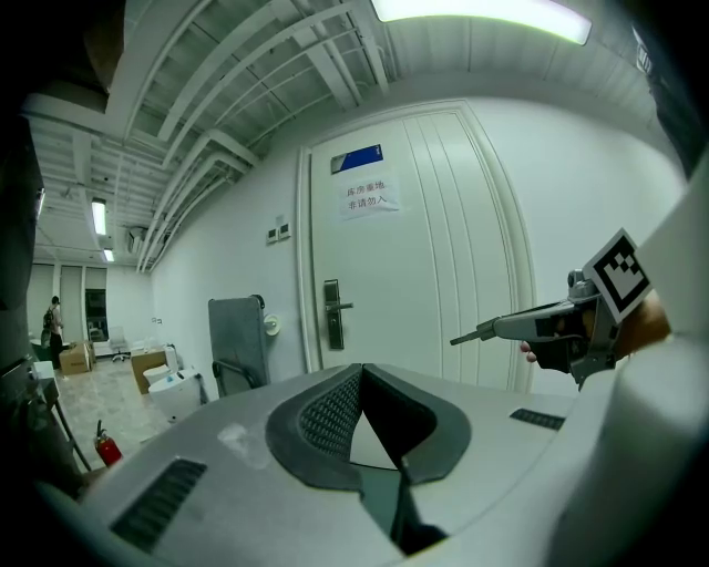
**Question:** Could you work out the distance between pixel (256, 194) and the lock plate near (331, 313)?
A. 43.9 inches
B. 21.9 inches
C. 10.9 inches
D. 5.4 inches
**Answer:** A. 43.9 inches

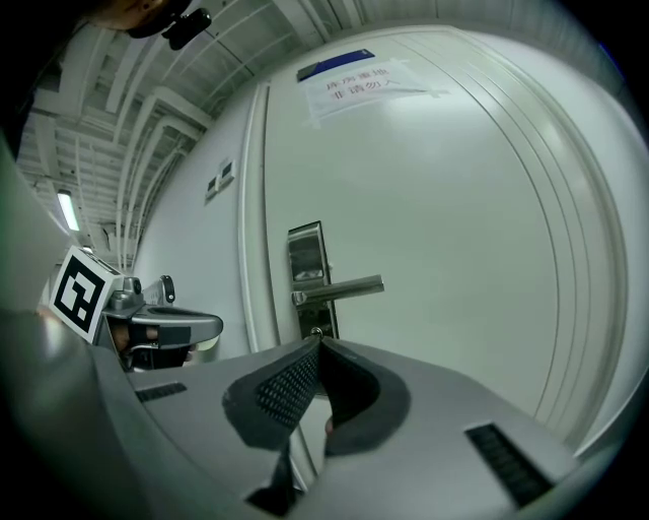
**Question:** Could you work out the distance between the keyhole near (315, 330) and the handle near (341, 290)?
A. 9.2 inches
B. 6.4 inches
C. 4.4 inches
**Answer:** C. 4.4 inches

